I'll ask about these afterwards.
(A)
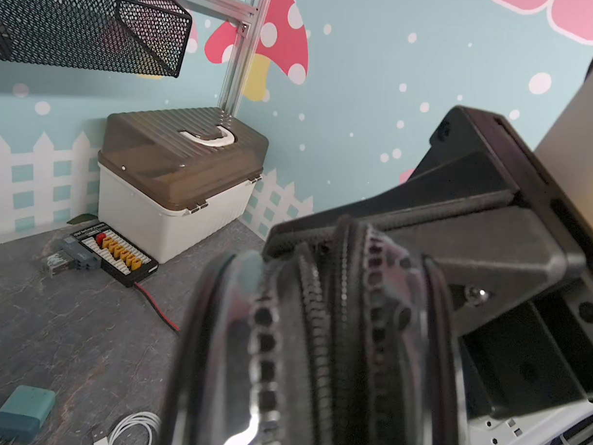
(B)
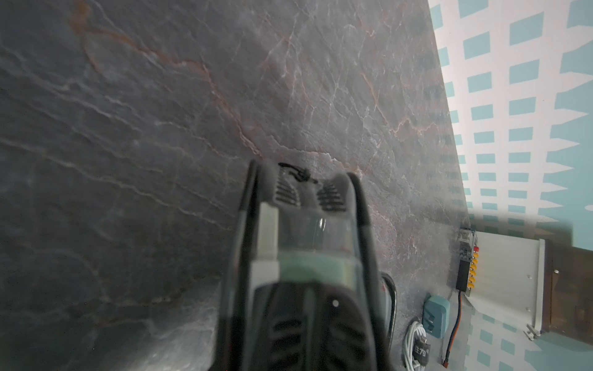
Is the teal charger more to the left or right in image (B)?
right

